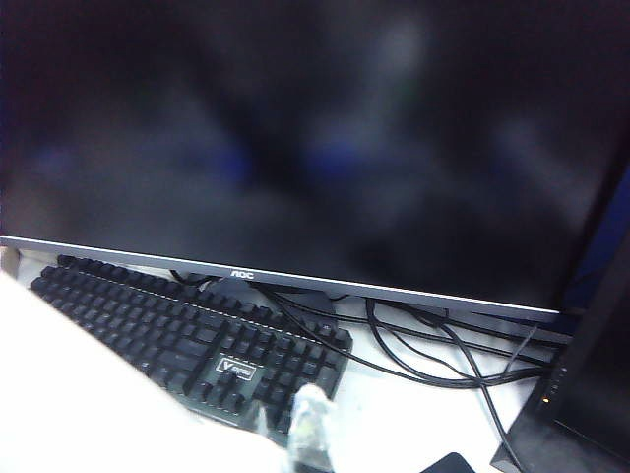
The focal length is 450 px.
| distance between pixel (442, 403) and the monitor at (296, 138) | 0.343 m |
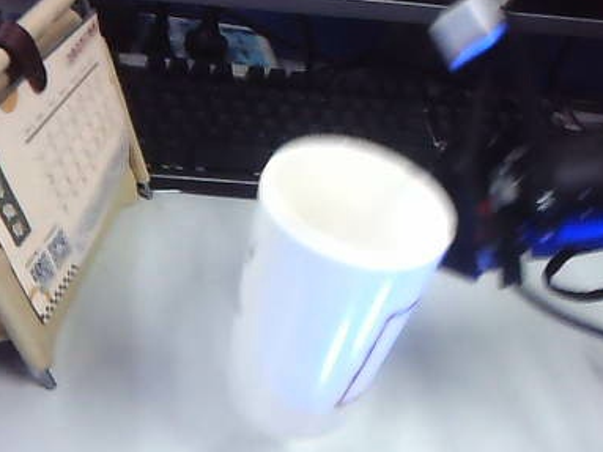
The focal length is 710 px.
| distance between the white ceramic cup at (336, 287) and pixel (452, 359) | 0.251 m |
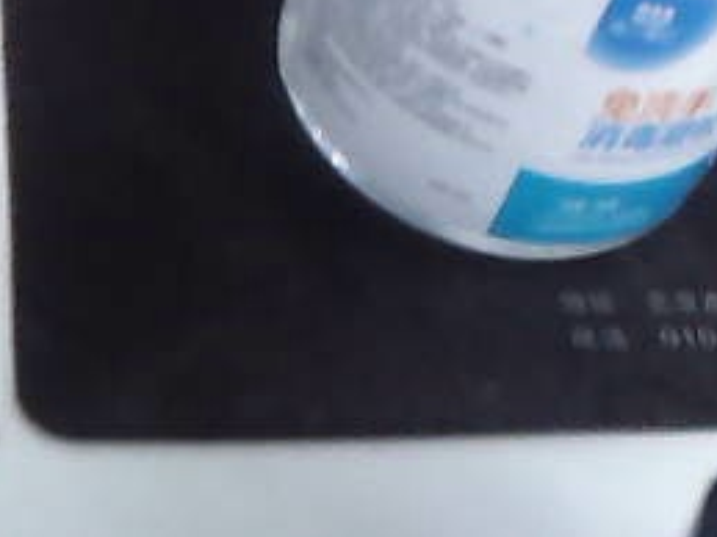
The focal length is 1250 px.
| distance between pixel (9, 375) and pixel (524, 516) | 0.083 m |
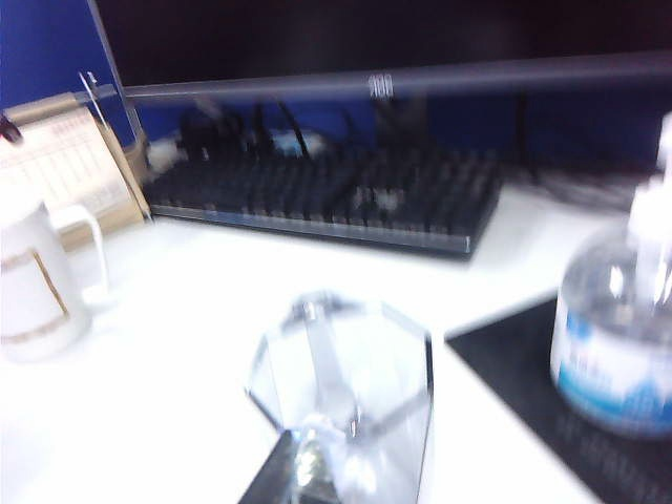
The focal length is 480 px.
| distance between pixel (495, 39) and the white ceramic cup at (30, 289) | 0.428 m |
